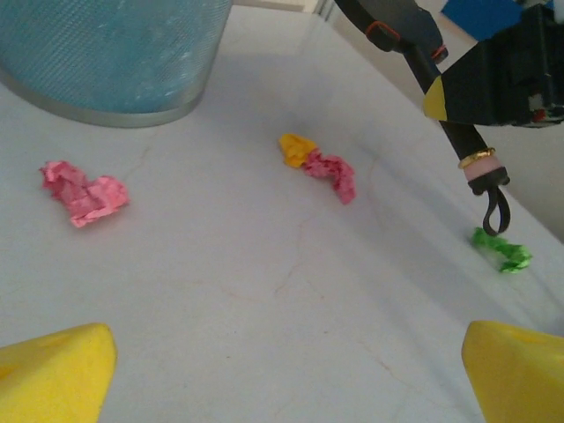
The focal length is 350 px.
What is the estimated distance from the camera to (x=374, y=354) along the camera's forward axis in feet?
0.941

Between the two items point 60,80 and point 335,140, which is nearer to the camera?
point 60,80

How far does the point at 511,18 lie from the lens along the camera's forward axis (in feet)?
1.840

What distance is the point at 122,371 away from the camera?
0.212 metres

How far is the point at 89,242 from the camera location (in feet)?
0.833

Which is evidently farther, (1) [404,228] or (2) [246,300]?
(1) [404,228]

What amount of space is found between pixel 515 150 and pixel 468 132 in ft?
1.367

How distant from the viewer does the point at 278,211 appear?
1.136 ft

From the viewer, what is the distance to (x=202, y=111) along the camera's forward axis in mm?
399

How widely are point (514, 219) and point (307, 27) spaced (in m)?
0.519

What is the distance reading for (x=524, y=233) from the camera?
0.510 m

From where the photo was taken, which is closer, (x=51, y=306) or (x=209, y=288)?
(x=51, y=306)

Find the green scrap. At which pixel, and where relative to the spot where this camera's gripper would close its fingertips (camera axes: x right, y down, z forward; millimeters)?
[501, 251], offset (271, 16, 334)

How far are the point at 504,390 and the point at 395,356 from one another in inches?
9.20

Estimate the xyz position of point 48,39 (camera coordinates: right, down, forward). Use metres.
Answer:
(-0.178, -0.131, 0.262)

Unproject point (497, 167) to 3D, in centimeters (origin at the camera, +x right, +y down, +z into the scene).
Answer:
(17.2, -3.5, 27.5)

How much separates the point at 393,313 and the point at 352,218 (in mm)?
109

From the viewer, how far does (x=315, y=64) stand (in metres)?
0.597
